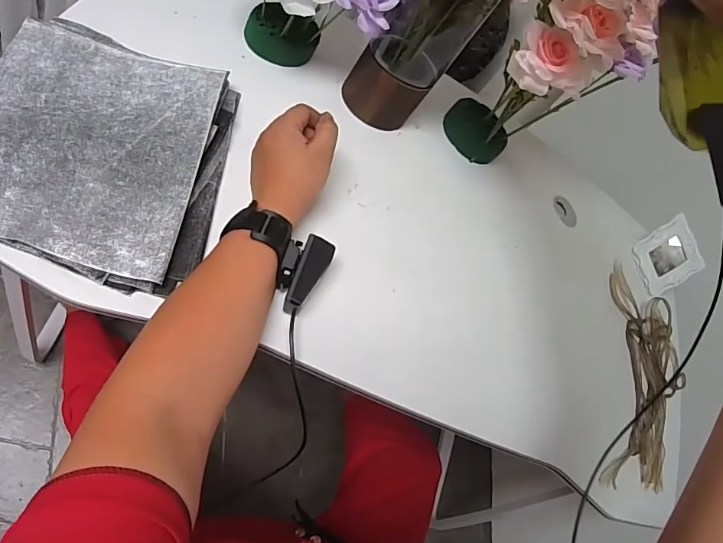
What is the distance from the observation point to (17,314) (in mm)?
676

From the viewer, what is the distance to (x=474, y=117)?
64.7 centimetres

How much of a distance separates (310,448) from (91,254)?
963 mm

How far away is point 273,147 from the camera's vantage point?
1.390 ft

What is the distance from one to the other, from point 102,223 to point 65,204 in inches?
1.58

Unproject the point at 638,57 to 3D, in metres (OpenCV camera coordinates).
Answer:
(0.360, -0.246, 0.467)

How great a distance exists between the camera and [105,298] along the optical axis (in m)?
0.356

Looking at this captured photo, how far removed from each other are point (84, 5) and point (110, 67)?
0.481 ft

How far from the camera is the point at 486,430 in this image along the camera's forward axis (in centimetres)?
49.5

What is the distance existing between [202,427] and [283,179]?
22.9 cm

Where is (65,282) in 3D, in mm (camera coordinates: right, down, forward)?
(-247, 12, 341)

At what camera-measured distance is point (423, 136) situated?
635 millimetres

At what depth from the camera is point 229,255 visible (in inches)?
14.37

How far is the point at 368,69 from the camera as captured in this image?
1.789 feet

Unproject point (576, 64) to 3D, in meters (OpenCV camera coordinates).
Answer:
(0.233, -0.202, 0.416)

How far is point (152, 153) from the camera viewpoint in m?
0.413

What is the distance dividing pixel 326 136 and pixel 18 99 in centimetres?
32.2

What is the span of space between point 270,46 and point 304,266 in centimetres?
31.4
